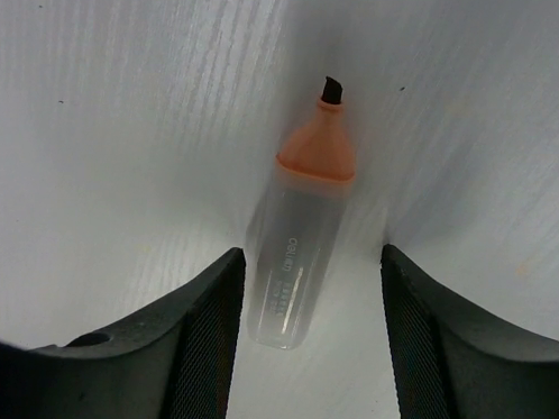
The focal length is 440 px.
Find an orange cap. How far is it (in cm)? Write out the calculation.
Pixel: (317, 153)
Opposite edges: (301, 128), (354, 169)
Size in the image = sqrt((354 - 301)^2 + (169 - 128)^2) = 67 px
Real size: about 2.0 cm
Distance from the camera = focal length * real size / size in the image = 440 * 2.0 / 67 = 13.1 cm
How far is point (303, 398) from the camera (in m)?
0.204
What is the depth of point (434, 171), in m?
0.131
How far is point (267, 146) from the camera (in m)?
0.134
